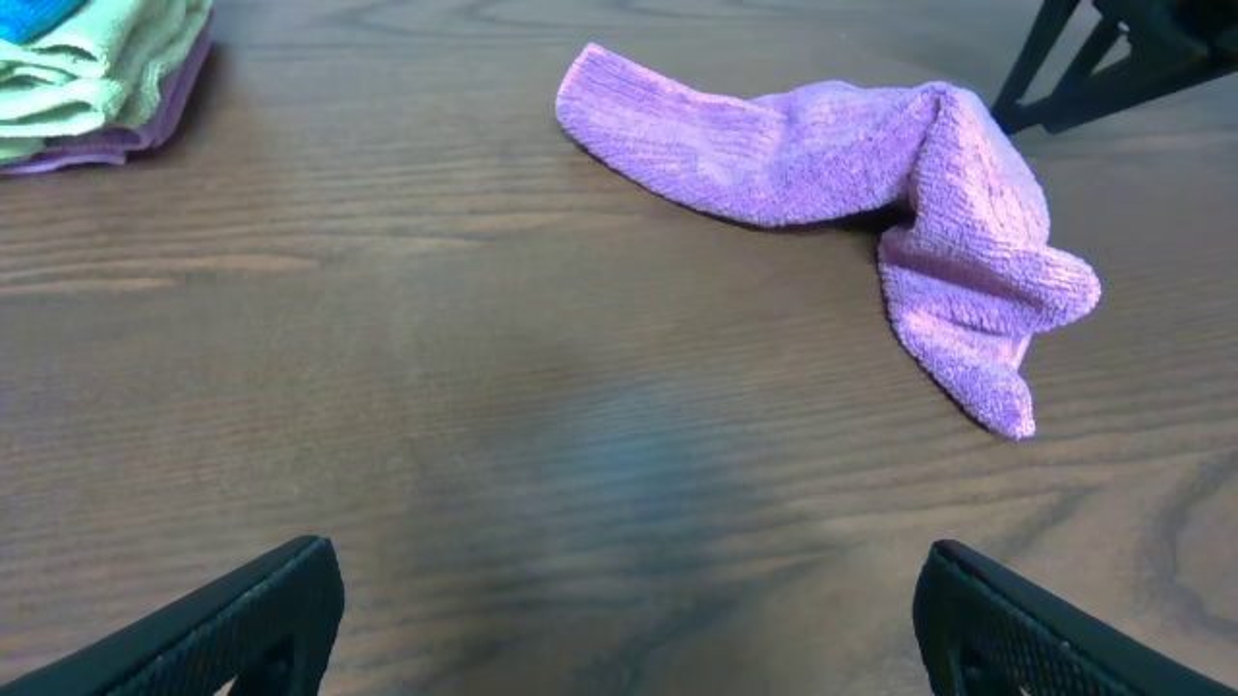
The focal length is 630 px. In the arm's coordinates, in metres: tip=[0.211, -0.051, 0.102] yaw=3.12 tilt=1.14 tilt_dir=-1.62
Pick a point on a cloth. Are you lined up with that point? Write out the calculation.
Cloth: pixel (826, 151)
Where the gripper would land if lowered straight down: below the picture
Error right in the picture: about 0.103 m
Error up in the picture: about 0.233 m
Picture right, in the arm's axes = (cos(yaw), sin(yaw)) = (cos(3.12), sin(3.12)) = (-1.000, 0.022)
Picture up, in the arm's axes = (-sin(yaw), cos(yaw)) = (-0.022, -1.000)
Move = error right * picture right + error up * picture up = 0.103 * (-1.000, 0.022) + 0.233 * (-0.022, -1.000) = (-0.108, -0.231) m
Target = tip + move = (0.211, -0.051) + (-0.108, -0.231) = (0.103, -0.282) m
Length of the move = sqrt((-0.108)^2 + (-0.231)^2) = 0.255 m
Lined up (within 0.02 m)? 0.255 >= 0.02, so no
